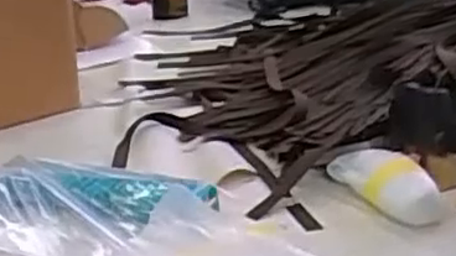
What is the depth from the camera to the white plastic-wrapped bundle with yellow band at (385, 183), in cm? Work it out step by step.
Edges: (343, 153), (440, 221)
Actual span parallel to the image plane ≈ 10.7 cm
Span in pixels = √((440 − 343)² + (221 − 153)²) = 118 px
Focal length ≈ 820 px
Depth = focal length × actual span / span in pixels = 820 × 10.7 / 118 = 74.4 cm
